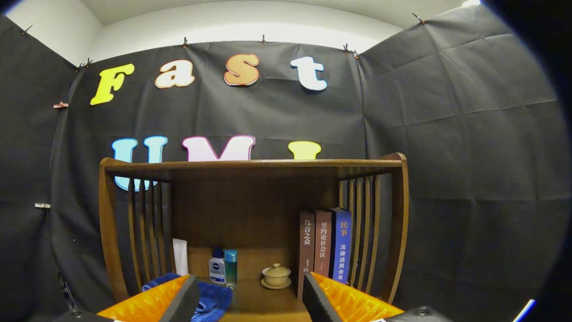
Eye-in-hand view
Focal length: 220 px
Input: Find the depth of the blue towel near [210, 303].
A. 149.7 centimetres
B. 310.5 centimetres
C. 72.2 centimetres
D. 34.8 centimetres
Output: D.
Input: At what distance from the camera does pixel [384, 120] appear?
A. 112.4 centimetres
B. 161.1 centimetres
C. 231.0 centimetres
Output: A.
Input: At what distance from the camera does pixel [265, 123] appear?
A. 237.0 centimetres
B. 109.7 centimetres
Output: B.
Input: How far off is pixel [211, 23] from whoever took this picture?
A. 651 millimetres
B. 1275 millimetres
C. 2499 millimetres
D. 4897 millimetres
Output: B.
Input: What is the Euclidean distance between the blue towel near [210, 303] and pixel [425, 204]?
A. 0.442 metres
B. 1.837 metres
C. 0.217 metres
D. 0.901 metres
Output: D.
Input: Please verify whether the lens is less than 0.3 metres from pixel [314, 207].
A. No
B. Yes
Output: A.
